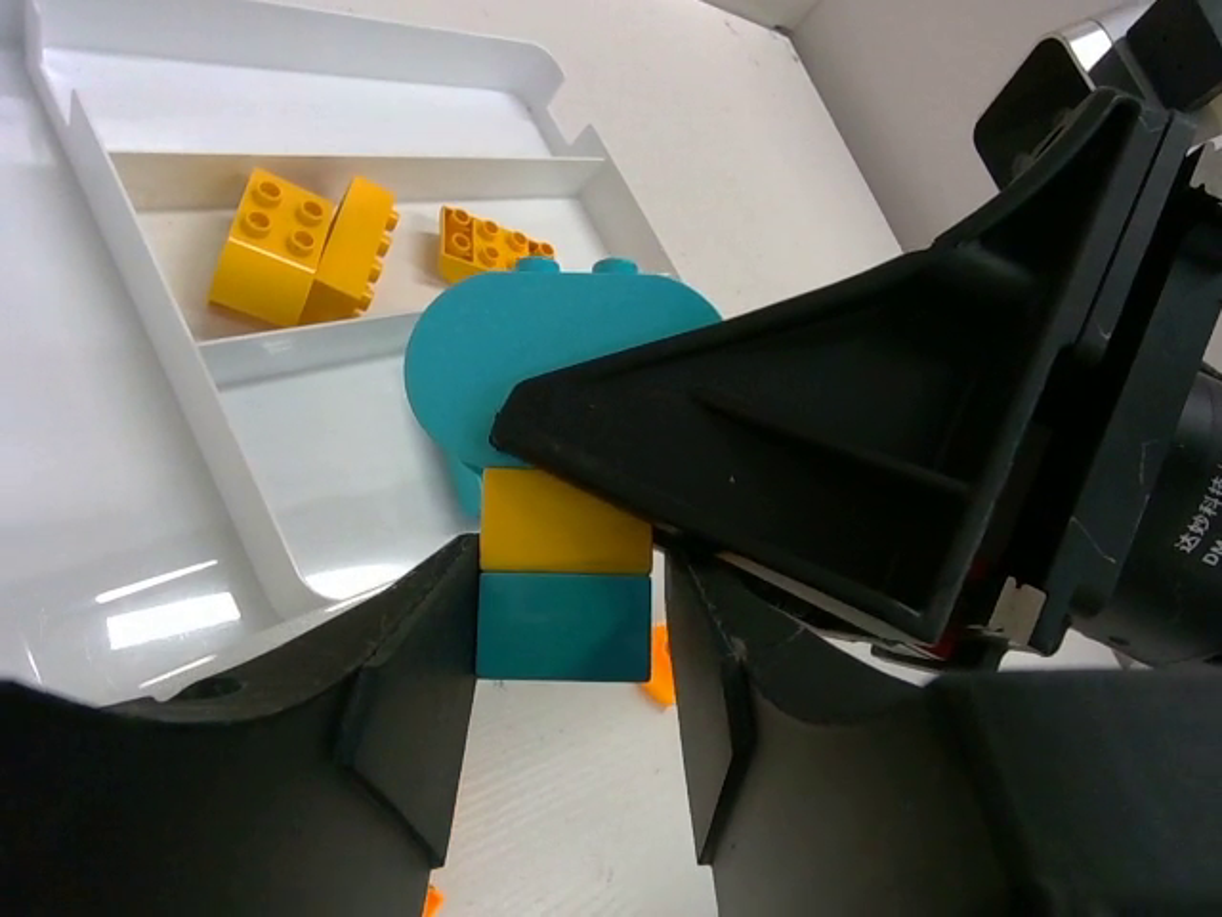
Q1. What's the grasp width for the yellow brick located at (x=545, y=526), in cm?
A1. 1.6 cm.

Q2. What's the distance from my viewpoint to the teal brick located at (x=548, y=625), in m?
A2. 0.136 m.

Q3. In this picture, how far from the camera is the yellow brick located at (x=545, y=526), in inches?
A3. 5.4 in.

